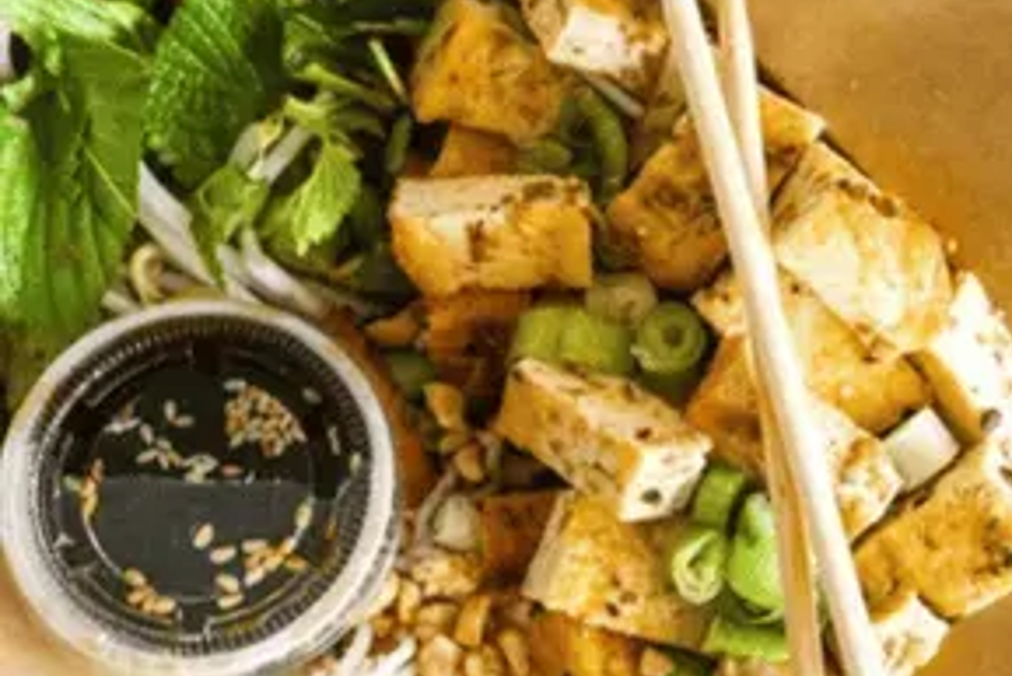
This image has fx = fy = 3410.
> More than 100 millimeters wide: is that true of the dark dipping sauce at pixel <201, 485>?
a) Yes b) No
b) No
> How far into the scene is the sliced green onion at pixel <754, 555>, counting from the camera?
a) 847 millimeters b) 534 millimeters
b) 534 millimeters
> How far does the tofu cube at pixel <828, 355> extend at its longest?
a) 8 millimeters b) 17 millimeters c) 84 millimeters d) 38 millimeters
d) 38 millimeters
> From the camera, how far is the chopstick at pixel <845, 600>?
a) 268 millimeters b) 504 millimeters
b) 504 millimeters
